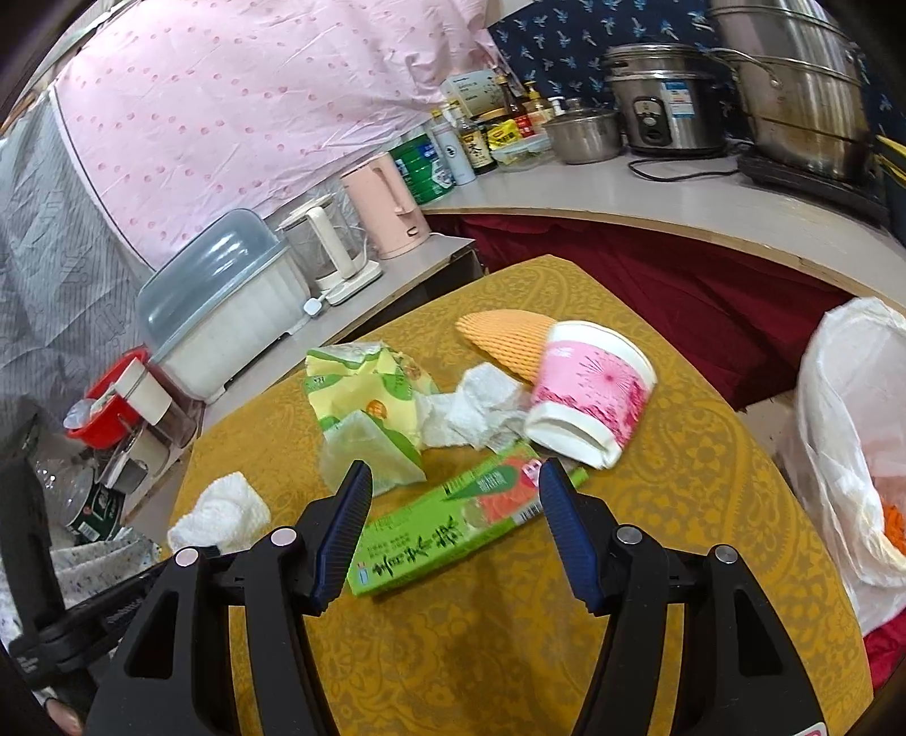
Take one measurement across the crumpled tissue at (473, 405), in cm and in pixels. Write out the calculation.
Real size ≈ 5.8 cm
Opposite edges: (471, 446), (475, 366)
Size in the image = sqrt((475 - 471)^2 + (446 - 366)^2) = 80 px
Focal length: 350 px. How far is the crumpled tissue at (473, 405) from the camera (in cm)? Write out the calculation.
Distance = focal length * real size / size in the image = 350 * 5.8 / 80 = 25.4 cm
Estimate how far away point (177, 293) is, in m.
0.56
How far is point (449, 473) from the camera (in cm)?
25.9
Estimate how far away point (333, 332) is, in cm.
62.7
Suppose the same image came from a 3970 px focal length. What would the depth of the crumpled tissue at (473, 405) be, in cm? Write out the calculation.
Distance = focal length * real size / size in the image = 3970 * 5.8 / 80 = 287.8 cm
